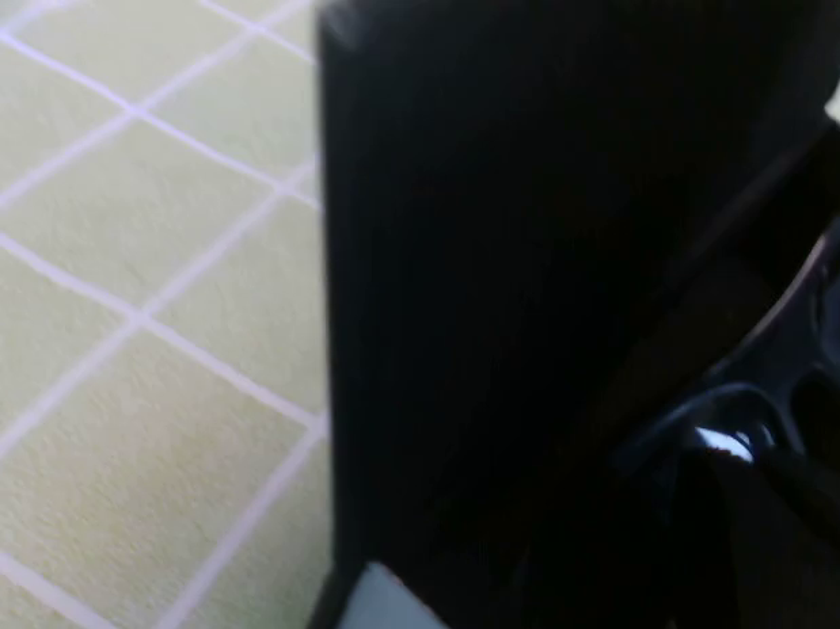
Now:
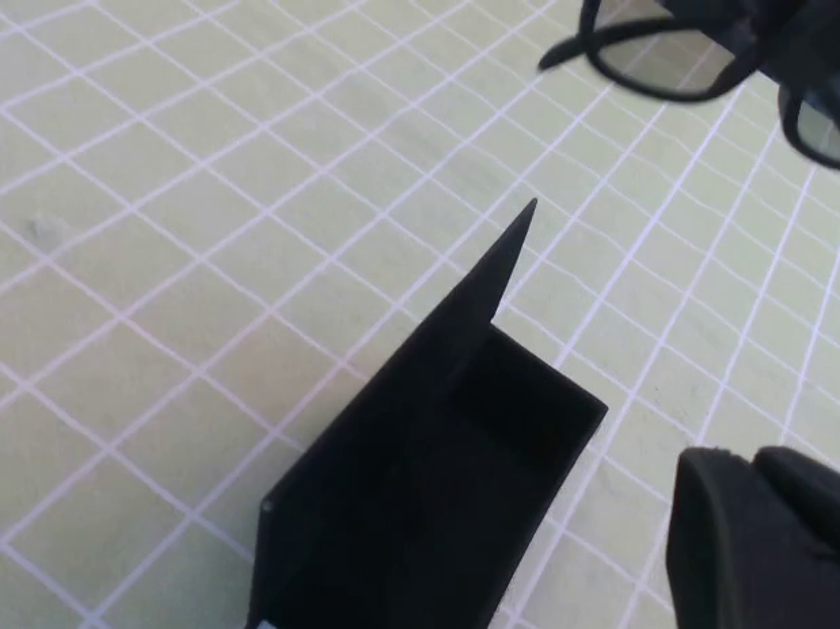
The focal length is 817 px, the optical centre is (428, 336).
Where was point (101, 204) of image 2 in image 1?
out of view
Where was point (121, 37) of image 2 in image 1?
out of view
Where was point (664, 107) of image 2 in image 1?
out of view
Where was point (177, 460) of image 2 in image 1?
[270, 331]
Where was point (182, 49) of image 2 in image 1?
out of view
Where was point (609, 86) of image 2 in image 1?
out of view
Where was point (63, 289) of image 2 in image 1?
[25, 72]
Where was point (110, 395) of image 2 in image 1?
[130, 230]
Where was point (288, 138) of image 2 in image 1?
out of view
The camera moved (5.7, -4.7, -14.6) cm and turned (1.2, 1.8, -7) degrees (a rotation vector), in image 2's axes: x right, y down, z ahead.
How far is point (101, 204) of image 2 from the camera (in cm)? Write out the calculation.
Same point in image 1: out of view, so can't triangulate
Depth ~ 35.9 cm
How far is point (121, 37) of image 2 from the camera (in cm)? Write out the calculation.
Same point in image 1: out of view, so can't triangulate
Depth ~ 43.2 cm
